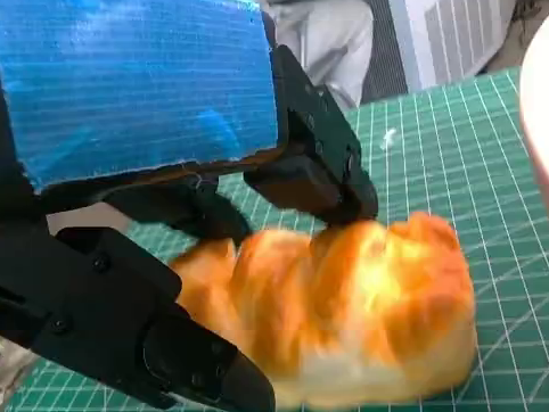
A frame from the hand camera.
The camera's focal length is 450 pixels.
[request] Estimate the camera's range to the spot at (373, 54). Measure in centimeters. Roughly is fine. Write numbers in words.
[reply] one hundred forty-one centimetres
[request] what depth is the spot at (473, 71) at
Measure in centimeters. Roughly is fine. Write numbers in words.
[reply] one hundred sixty-three centimetres
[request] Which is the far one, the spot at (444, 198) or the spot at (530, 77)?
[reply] the spot at (444, 198)
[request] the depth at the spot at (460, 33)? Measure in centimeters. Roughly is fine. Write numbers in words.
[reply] one hundred fifty centimetres
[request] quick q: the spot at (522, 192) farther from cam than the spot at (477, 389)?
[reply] yes
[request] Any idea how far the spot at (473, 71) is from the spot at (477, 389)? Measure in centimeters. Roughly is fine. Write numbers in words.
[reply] one hundred seventy-two centimetres
